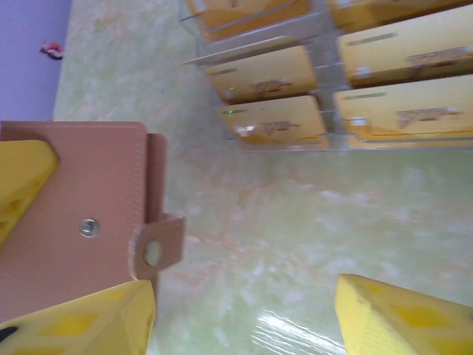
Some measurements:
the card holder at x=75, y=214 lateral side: Left.
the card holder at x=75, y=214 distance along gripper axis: 51 millimeters.
